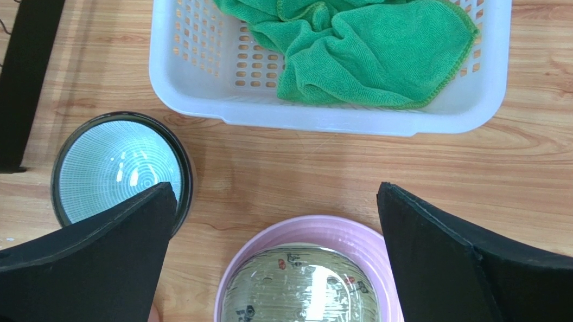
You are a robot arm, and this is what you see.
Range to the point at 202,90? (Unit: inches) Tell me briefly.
Along the camera's viewing axis, the point at 202,90 is 11.7in out.
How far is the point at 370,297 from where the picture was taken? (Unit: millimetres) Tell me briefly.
The camera is separated from the point at 370,297 by 343mm.
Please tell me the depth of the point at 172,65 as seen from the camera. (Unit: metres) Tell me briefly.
Looking through the camera, the point at 172,65 is about 0.270m away.
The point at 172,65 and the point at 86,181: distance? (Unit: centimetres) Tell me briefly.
Straight-line distance, the point at 172,65 to the point at 86,181: 13.8cm.
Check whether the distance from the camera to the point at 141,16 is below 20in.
yes
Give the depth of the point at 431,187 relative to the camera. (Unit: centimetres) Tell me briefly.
The camera sees the point at 431,187 at a depth of 35.5cm.
